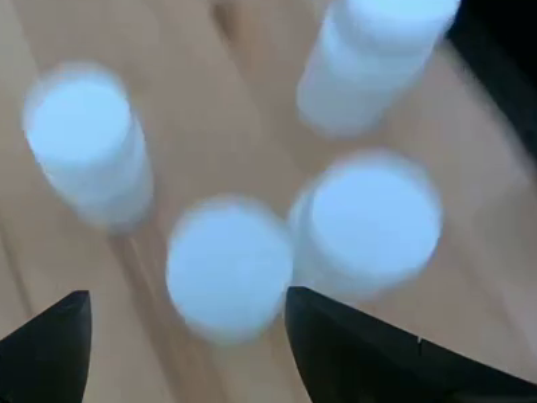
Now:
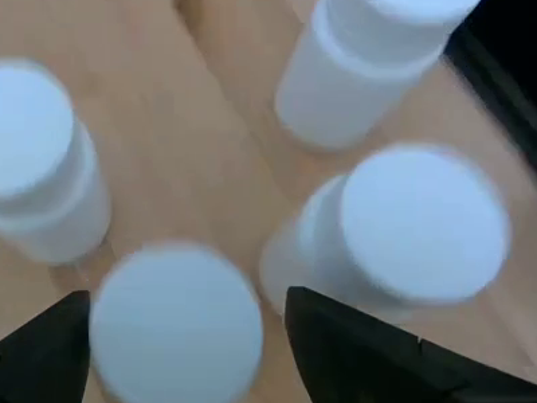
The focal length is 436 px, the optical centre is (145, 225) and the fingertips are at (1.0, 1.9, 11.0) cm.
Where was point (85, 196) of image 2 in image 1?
[136, 178]
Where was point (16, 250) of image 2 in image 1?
[84, 218]
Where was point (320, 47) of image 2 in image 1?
[327, 52]
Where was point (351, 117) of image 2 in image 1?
[356, 110]
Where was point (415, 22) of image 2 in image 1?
[402, 32]
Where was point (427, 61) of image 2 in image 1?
[416, 63]
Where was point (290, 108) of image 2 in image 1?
[310, 102]
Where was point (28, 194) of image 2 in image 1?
[96, 165]
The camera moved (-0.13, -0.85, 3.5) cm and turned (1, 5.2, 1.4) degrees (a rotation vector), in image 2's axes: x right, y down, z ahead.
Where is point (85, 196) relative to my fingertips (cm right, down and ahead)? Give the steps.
In image 1: (136, 178)
Lens distortion: small
Without the rotation = (136, 178) rotated by (-1, -5.2, -1.4) degrees = (95, 186)
Disparity in x = 95 − 85 = 10 px
Pixels from centre = 95 − 145 = -50 px
Depth = (focal length × move right − pixels from centre × move ahead) / disparity = (436 × (-0.13) − (-50) × 3.5) / 10 = (-56.68 − (-175)) / 10 = 118.32 / 10 = 11.8 cm
Right of the camera = (x − centre x) × depth / focal length = (85 − 145) × 11.8 / 436 = -1.6 cm
Down from the camera = (y − centre y) × depth / focal length = (196 − 225) × 11.8 / 436 = -0.8 cm
Offset = (right, down, depth) − fingertips = (-1.6, -0.8, 11.8) − (1.0, 1.9, 11.0) = (-2.6, -2.7, 0.8) cm
Between the fingers? no
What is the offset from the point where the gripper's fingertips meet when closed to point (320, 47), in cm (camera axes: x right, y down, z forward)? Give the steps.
In image 1: (327, 52)
Lens distortion: small
Without the rotation = (327, 52) rotated by (-1, -5.2, -1.4) degrees = (277, 62)
Disparity in x = 277 − 320 = -43 px
Pixels from centre = 277 − 145 = 132 px
Depth = (focal length × move right − pixels from centre × move ahead) / disparity = (436 × (-0.13) − 132 × 3.5) / (-43) = (-56.68 − 462) / (-43) = -518.68 / (-43) = 12.1 cm
Right of the camera = (x − centre x) × depth / focal length = (320 − 145) × 12.1 / 436 = 4.9 cm
Down from the camera = (y − centre y) × depth / focal length = (47 − 225) × 12.1 / 436 = -4.9 cm
Offset = (right, down, depth) − fingertips = (4.9, -4.9, 12.1) − (1.0, 1.9, 11.0) = (3.9, -6.8, 1.1) cm
Between the fingers? no
